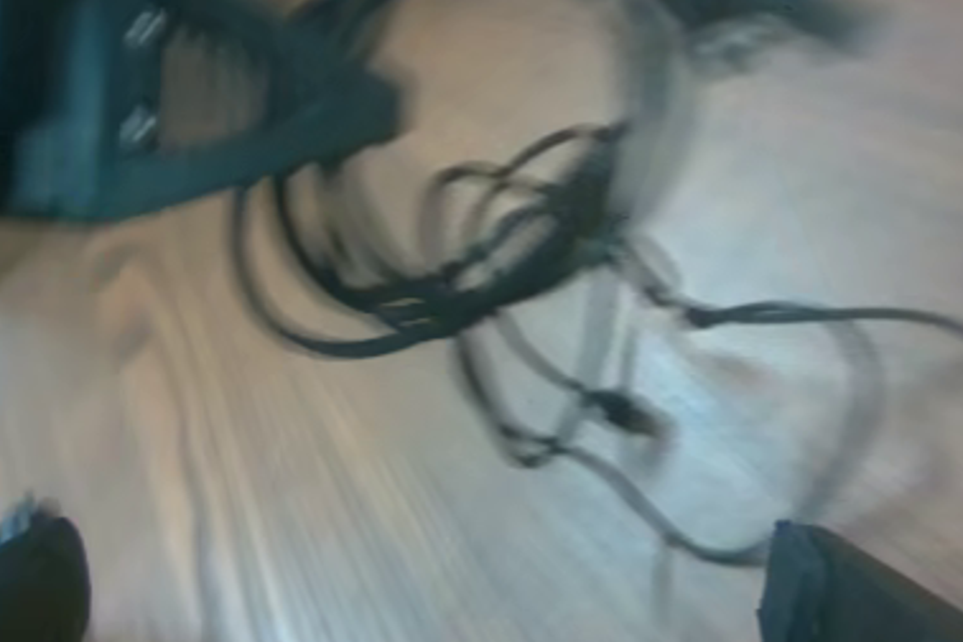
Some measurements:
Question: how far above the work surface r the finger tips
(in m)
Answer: I'd estimate 0.228 meters.

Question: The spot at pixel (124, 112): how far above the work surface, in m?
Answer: Its height is 0.253 meters.

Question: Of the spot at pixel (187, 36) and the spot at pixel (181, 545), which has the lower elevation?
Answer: The spot at pixel (181, 545) is lower.

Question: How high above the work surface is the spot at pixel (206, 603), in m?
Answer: It's 0.000 meters up.

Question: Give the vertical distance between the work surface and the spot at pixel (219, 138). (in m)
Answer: Its height is 0.234 meters.

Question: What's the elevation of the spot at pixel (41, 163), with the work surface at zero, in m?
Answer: It's 0.258 meters up.

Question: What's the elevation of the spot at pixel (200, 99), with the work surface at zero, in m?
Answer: Its height is 0.240 meters.

